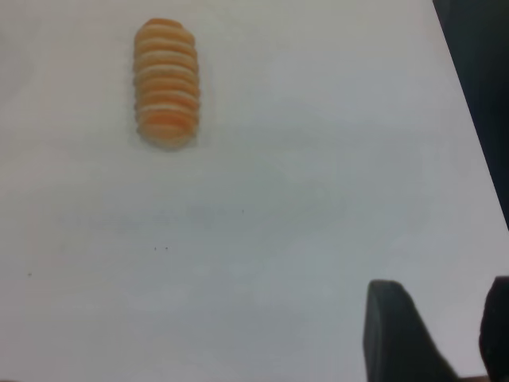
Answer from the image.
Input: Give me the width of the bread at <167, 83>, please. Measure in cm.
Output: 6.3
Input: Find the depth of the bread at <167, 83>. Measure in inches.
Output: 18.4
